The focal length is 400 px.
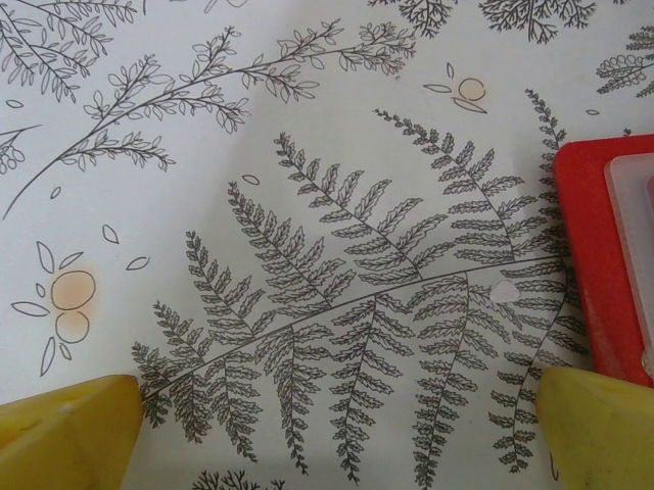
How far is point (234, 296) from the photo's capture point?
107mm

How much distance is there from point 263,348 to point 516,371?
2.53 inches

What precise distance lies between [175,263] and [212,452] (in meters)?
0.050

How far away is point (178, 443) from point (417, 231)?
0.272 feet

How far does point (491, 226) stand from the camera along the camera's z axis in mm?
106

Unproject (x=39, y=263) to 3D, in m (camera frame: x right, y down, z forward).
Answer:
(-0.083, 0.005, 0.112)

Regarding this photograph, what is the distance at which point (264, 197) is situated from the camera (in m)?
0.111

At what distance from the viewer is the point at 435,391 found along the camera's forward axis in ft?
0.325

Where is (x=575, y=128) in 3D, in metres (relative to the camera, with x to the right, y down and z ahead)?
(0.068, -0.033, 0.110)

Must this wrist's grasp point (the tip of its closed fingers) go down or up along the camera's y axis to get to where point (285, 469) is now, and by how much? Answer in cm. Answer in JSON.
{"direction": "down", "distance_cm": 2.1}

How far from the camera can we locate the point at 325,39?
12.0cm

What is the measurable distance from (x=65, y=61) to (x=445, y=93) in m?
0.118

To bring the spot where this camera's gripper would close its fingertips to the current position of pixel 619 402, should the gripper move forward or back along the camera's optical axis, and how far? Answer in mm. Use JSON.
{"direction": "back", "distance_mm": 22}

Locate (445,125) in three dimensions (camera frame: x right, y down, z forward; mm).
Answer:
(32, -34, 112)

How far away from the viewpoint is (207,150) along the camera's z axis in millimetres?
115

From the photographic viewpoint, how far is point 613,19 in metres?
0.115

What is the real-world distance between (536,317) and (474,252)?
0.022 m

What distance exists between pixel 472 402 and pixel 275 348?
0.168 ft

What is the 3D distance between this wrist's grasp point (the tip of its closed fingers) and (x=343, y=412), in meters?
0.010

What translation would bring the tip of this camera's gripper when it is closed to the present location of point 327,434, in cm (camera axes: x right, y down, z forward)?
(-0.3, 1.3, 0.5)

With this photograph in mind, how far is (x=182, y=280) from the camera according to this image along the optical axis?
108mm

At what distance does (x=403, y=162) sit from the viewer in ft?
0.364
